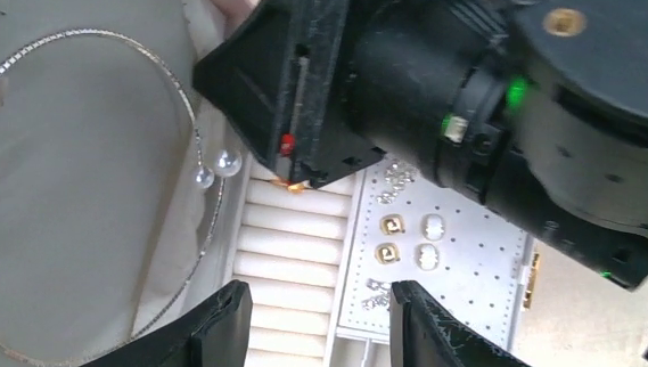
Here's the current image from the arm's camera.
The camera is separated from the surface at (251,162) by 27.6 cm.
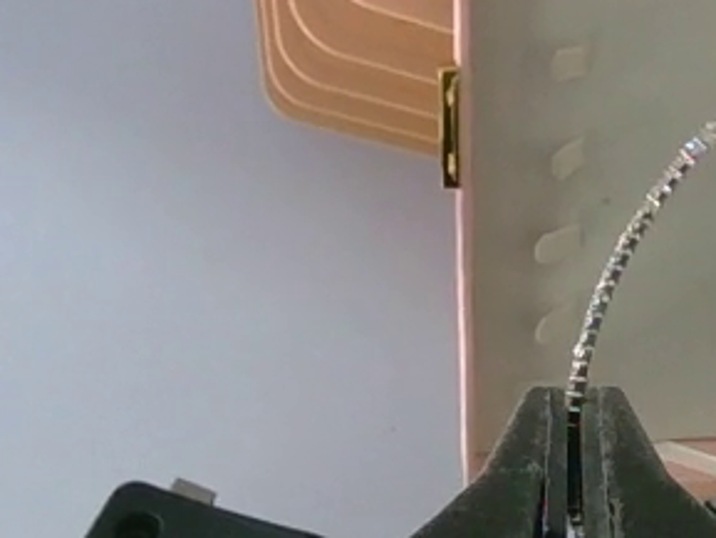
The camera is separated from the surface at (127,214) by 64.1 cm.
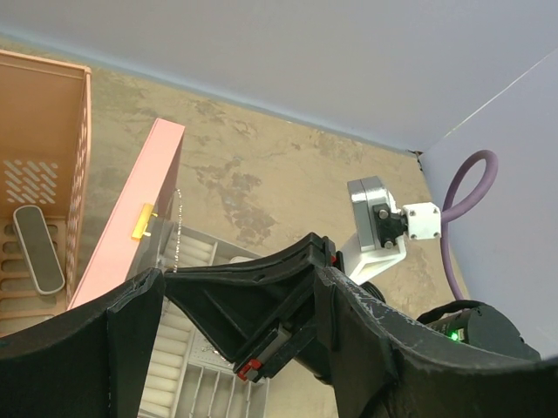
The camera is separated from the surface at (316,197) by 76.4 cm.
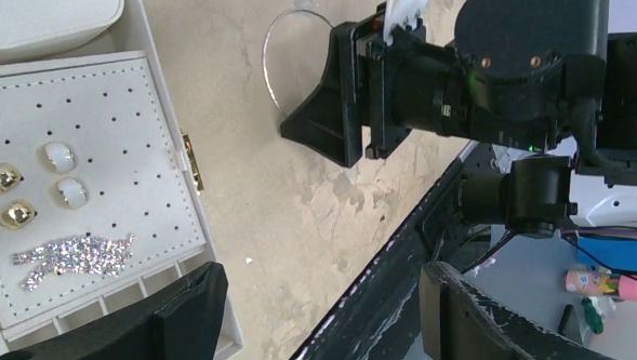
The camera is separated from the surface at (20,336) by 20.4 cm.
